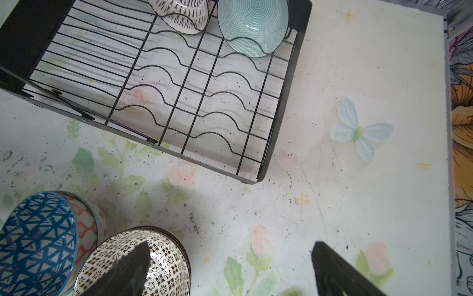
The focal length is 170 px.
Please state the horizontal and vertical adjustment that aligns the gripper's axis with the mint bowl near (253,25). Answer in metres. The in-plane displacement from the gripper axis to the mint bowl near (253,25) amounts to 0.040 metres right and 0.147 metres up.
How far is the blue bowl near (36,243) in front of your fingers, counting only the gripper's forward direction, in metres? 0.056 metres or so.
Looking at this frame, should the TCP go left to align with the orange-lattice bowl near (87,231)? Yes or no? Yes
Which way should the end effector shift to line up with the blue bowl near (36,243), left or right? For the blue bowl near (36,243), it's left.
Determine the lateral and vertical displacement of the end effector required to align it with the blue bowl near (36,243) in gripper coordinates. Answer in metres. Aligning the claw with the blue bowl near (36,243) in gripper coordinates takes 0.202 metres left and 0.064 metres down.
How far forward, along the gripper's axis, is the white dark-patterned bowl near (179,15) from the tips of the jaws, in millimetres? Close to 310 millimetres.
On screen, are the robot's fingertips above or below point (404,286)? The robot's fingertips appear above point (404,286) in the photo.
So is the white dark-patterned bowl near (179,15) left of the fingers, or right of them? Left, as far as I can tell.
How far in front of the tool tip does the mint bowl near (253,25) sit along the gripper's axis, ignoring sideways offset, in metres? Close to 0.278 metres.
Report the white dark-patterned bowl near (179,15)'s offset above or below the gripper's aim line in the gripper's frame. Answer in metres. It's 0.166 metres up in the gripper's frame.
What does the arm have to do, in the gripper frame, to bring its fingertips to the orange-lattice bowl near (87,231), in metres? Shift 0.166 metres left, 0.070 metres down and 0.076 metres forward.
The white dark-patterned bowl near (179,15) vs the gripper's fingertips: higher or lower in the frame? The white dark-patterned bowl near (179,15) is higher in the frame.
